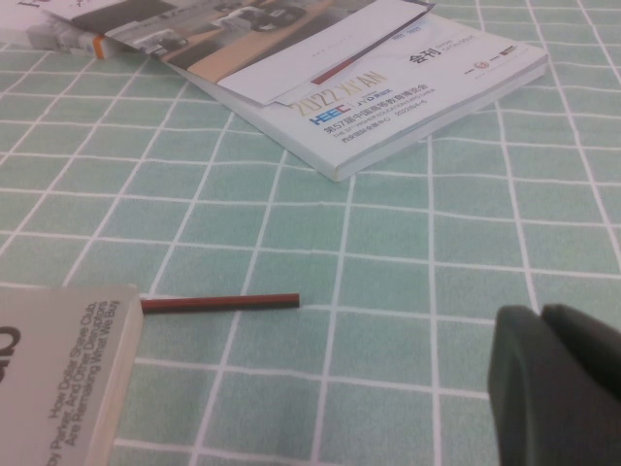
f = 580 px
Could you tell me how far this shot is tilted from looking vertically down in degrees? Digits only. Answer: 49
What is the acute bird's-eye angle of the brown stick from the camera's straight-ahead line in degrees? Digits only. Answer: 89
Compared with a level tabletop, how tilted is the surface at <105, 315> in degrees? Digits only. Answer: 3
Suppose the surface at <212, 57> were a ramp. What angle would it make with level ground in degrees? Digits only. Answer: 2
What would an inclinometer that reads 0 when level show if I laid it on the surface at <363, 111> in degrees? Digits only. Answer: 1
